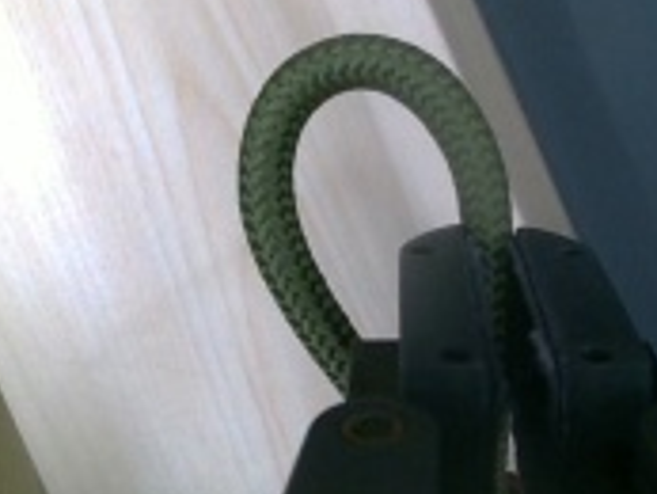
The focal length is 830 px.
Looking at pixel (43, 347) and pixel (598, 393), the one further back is pixel (43, 347).
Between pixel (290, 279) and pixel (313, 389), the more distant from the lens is pixel (313, 389).
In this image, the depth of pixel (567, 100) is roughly 17.2 cm.
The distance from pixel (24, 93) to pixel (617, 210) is 13.5 cm.
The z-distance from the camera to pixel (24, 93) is 19.4 cm.
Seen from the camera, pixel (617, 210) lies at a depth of 17.2 cm.
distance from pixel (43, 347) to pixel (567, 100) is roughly 13.3 cm
